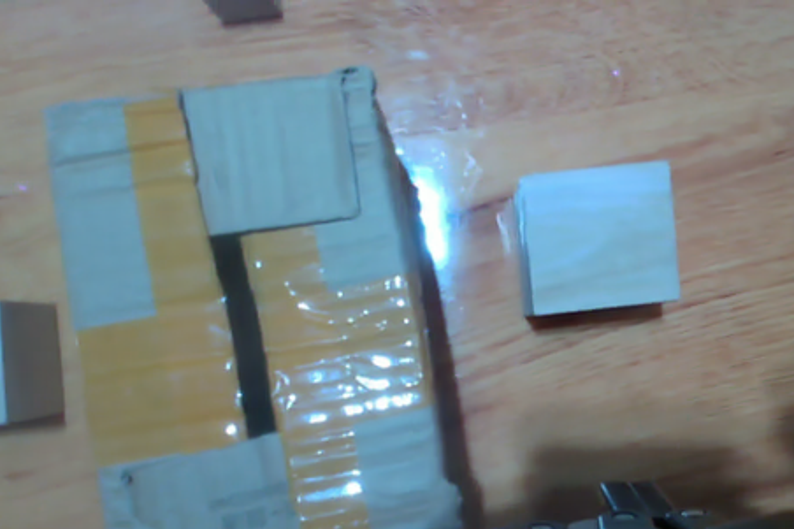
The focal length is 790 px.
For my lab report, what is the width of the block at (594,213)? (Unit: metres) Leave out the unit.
0.062
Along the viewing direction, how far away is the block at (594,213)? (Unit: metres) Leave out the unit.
0.319
